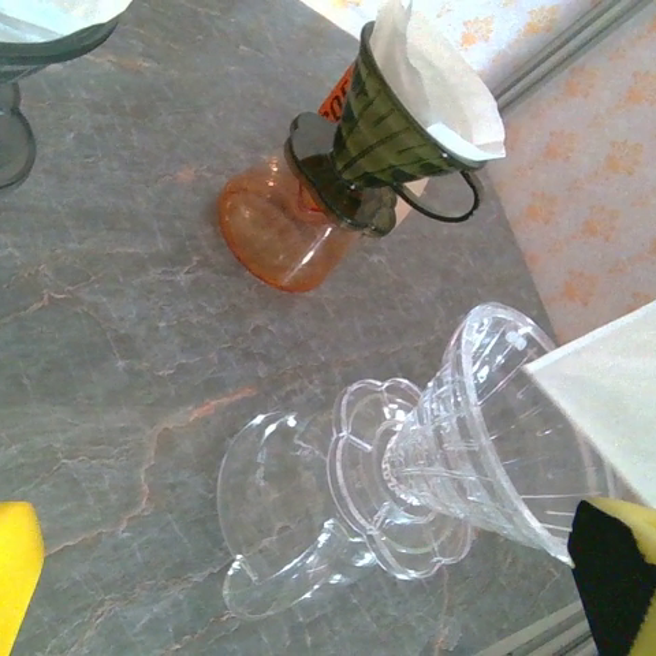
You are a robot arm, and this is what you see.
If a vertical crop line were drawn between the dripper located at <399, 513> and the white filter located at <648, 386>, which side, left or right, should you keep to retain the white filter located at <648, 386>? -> right
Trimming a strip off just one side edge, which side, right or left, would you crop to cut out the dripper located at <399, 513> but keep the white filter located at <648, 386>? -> left
